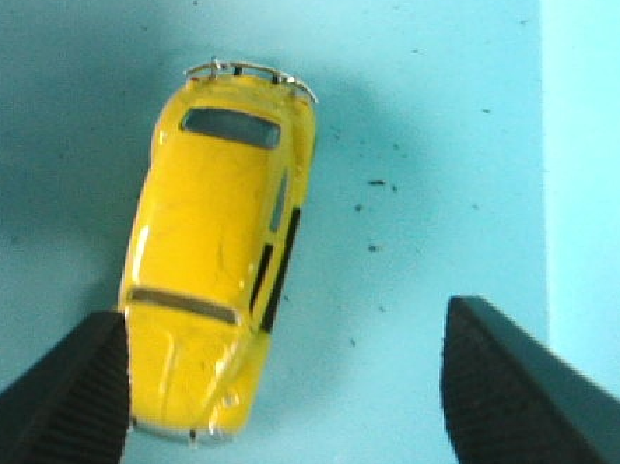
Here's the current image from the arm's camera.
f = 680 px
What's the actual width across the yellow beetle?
About 4.5cm.
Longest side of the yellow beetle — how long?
About 11.3cm.
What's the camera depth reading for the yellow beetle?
About 18.6cm.
